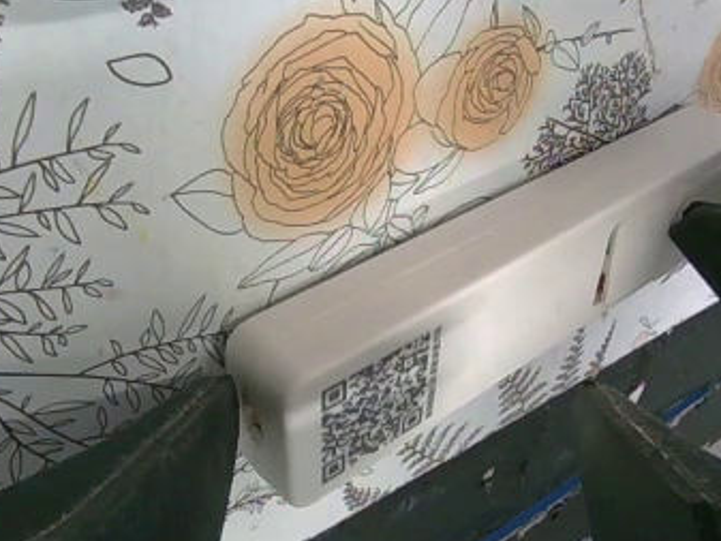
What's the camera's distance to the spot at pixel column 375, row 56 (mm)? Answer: 141 millimetres.
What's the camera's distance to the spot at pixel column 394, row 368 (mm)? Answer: 154 millimetres.
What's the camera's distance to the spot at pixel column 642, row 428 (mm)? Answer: 114 millimetres.
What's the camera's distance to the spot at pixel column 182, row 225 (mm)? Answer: 133 millimetres.
